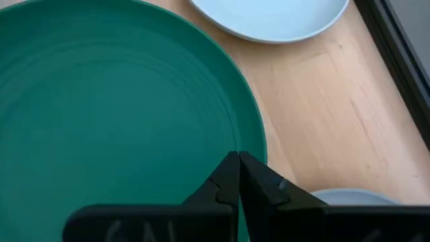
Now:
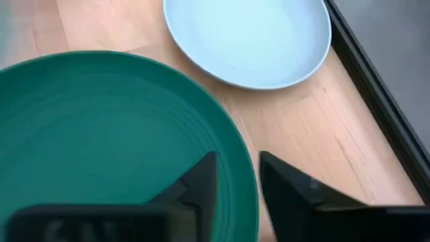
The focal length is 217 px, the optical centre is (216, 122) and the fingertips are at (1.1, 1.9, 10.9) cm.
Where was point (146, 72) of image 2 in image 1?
[150, 20]
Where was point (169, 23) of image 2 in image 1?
out of view
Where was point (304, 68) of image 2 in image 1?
[320, 20]
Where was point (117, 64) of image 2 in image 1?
[117, 9]
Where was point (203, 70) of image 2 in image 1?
[208, 18]
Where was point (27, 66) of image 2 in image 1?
[18, 11]
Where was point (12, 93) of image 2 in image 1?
[5, 40]
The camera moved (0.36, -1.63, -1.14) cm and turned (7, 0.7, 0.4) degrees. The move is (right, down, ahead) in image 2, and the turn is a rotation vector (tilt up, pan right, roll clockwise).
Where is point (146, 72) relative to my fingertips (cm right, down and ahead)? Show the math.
Same point in image 1: (150, 20)
Lens distortion: small
With the camera's turn undone = (150, 20) rotated by (-7, -0.7, -0.4) degrees = (150, 51)
Parallax in y = 51 - 72 = -21 px
Pixels from centre = 51 - 122 = -71 px
Depth = (focal length · move down - pixels from centre · move ahead) / parallax = (217 · (-1.63) - (-71) · (-1.14)) / (-21) = (-353.71 - 80.94) / (-21) = -434.65 / (-21) = 20.7 cm
Right of the camera = (x - centre x) · depth / focal length = (146 - 216) · 20.7 / 217 = -6.7 cm
Down from the camera = (y - centre y) · depth / focal length = (72 - 122) · 20.7 / 217 = -4.8 cm
From the fingertips = (right, down, depth) - fingertips = (-6.7, -4.8, 20.7) - (1.1, 1.9, 10.9) = (-7.8, -6.7, 9.8) cm
Between the fingers? no
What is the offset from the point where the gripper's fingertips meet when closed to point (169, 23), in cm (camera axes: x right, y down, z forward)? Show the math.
Same point in image 1: out of view, so can't triangulate
Estimated depth ≈ 21.8 cm
Right of the camera = (x - centre x) · depth / focal length = (169 - 216) · 21.8 / 217 = -4.7 cm
Down from the camera = (y - centre y) · depth / focal length = (23 - 122) · 21.8 / 217 = -9.9 cm
From the fingertips = (right, down, depth) - fingertips = (-4.7, -9.9, 21.8) - (1.1, 1.9, 10.9) = (-5.8, -11.8, 10.9) cm
Between the fingers? no
